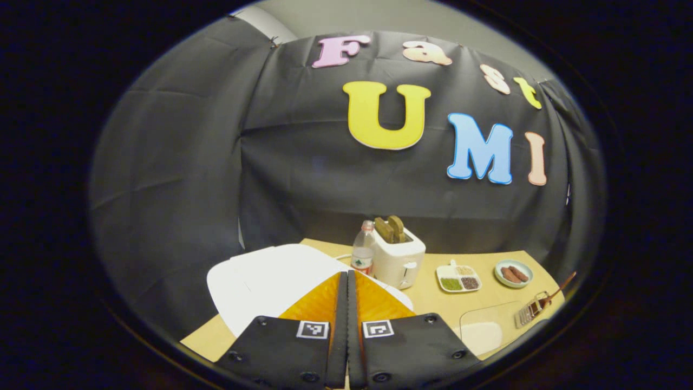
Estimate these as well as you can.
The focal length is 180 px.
1. Please identify which of the point at x=344, y=275 and the wooden table at x=433, y=303 is nearest the camera.
point at x=344, y=275
2. Please identify which of the point at x=281, y=128 and the white toaster at x=400, y=259 is nearest the camera.
white toaster at x=400, y=259
3. Please identify which of the point at x=262, y=239 and the point at x=476, y=103 is nearest the camera.
point at x=476, y=103
4. What's the range from the camera to the point at x=463, y=211? (Unit: centimetres) No need to be exact. Just the number.
60
5. I want to know how far the point at x=341, y=135 is from the camera. (Unit: centimetres) No need to be exact. Just the number.
63
6. How far apart are the white toaster at x=400, y=259 and the point at x=281, y=128 in real space, point to point? (Unit: centimetres) No need to be exact. Just the number.
74
7. How far does the camera sit from the point at x=483, y=213? (Unit: centimetres) No need to be exact. Just the number.
57
